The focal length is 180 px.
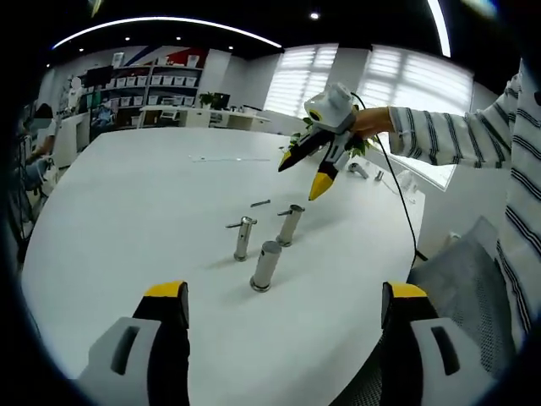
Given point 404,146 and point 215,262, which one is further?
point 404,146

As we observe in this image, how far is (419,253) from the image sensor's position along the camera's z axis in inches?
70.44

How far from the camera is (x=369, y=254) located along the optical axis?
313 mm

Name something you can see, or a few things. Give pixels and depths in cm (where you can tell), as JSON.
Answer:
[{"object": "bare pin", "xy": [265, 266], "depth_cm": 17.3}, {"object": "striped sleeve", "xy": [439, 135]}, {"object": "loose cotter pin", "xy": [259, 204], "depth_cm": 35.8}]

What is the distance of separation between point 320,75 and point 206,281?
11.927ft

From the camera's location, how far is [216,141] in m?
0.71

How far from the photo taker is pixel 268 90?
373.6cm

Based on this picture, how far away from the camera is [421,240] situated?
177.9 cm

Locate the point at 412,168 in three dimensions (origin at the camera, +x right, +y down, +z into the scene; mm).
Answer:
(1704, -497, 1839)

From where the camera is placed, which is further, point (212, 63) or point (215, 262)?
point (212, 63)

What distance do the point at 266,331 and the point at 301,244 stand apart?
16.1 centimetres

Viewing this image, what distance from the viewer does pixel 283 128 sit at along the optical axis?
347.9cm

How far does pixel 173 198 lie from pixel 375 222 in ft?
1.62

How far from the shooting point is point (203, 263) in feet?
0.66

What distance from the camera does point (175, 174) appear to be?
1.199 ft

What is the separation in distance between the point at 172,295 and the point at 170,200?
0.26 metres

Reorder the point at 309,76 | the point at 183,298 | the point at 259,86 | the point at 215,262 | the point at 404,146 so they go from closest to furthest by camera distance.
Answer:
the point at 183,298 → the point at 215,262 → the point at 404,146 → the point at 309,76 → the point at 259,86

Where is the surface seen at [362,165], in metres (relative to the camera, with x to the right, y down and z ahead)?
(0.631, -0.326, 1.282)
